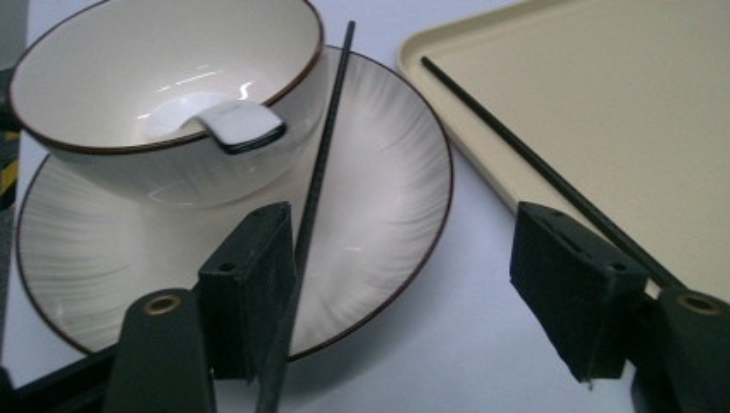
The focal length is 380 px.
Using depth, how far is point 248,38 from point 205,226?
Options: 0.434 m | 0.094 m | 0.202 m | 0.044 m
0.094 m
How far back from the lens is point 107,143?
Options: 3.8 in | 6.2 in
6.2 in
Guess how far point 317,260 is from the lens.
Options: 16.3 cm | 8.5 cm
16.3 cm
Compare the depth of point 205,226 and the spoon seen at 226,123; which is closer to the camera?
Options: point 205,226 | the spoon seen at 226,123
the spoon seen at 226,123
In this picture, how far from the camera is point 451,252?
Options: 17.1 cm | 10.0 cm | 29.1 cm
17.1 cm
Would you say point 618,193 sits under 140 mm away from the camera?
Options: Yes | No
No
